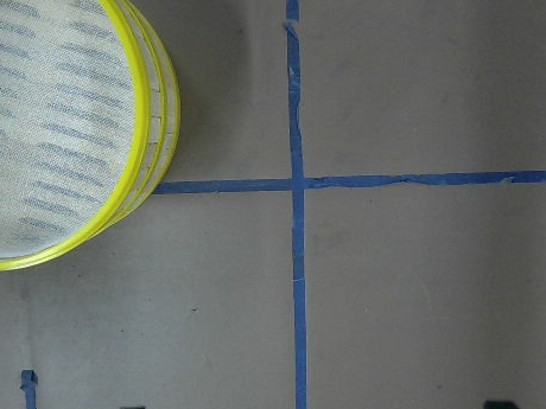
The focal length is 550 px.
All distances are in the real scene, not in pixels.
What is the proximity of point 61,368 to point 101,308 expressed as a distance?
0.069m

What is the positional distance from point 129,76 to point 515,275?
14.07 inches

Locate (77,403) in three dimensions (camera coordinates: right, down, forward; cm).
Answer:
(-17.9, 18.2, 49.8)

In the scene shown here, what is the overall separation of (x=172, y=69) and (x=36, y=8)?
115 mm

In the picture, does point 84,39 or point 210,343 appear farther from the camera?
point 210,343

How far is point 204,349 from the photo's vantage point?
0.490 meters

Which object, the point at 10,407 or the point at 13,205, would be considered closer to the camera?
the point at 13,205

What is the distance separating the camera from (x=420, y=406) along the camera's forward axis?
49.6cm

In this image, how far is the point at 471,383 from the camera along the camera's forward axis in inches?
19.40

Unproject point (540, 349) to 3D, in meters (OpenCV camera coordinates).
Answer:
(0.238, 0.129, 0.488)

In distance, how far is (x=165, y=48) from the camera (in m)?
0.453

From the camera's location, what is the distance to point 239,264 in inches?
18.84

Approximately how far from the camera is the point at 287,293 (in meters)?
0.482

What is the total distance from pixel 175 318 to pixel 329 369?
0.477 feet

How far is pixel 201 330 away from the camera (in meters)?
0.487

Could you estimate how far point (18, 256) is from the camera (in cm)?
36.6

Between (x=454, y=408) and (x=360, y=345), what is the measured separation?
0.346 ft

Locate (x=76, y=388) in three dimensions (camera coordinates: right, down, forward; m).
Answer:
(-0.179, 0.168, 0.496)

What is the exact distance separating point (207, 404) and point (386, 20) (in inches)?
14.47

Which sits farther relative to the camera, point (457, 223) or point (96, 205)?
point (457, 223)

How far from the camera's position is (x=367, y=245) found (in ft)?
1.561
